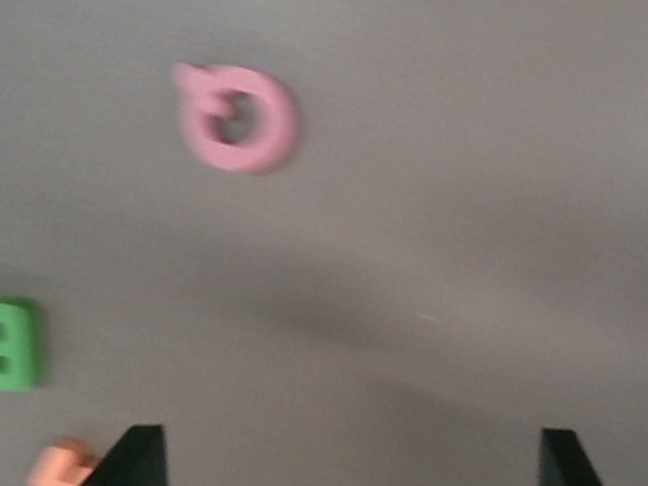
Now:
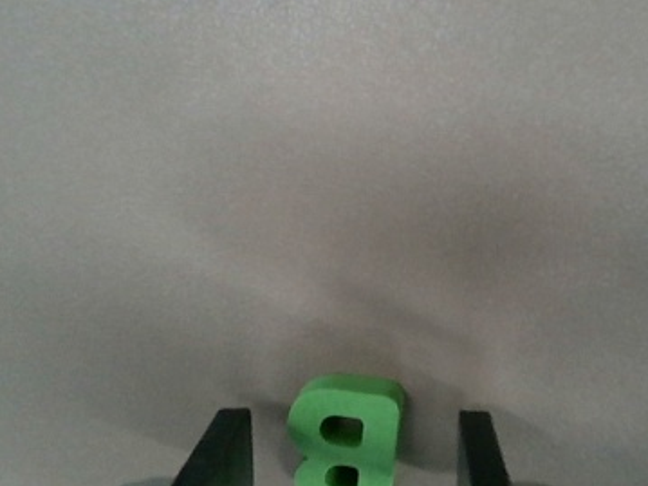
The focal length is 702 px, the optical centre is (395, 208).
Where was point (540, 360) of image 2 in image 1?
[113, 272]
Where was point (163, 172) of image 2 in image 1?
out of view
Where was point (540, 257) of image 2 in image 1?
[99, 204]
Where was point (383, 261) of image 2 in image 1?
[6, 216]
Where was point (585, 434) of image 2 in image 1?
[151, 320]
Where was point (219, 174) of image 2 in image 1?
out of view
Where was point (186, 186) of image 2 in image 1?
out of view
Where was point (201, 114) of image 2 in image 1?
out of view
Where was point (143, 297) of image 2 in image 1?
out of view
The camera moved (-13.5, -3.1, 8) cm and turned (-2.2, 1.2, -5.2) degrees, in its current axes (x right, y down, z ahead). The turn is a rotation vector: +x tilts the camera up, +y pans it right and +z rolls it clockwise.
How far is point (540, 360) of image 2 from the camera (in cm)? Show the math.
In image 1: (113, 272)
Lens distortion: small
With the camera's turn undone = (113, 272) rotated by (2.2, -1.2, 5.2) degrees = (93, 219)
Disparity in x = 93 - 540 = -447 px
Pixels from centre = 93 - 395 = -302 px
Depth = (focal length × move right - pixels from centre × move ahead) / disparity = (702 × (-13.5) - (-302) × 8) / (-447) = (-9477 - (-2416)) / (-447) = -7061 / (-447) = 15.8 cm
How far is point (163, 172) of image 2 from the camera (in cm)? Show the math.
In image 1: out of view, so can't triangulate
Depth by eye ≈ 15.6 cm
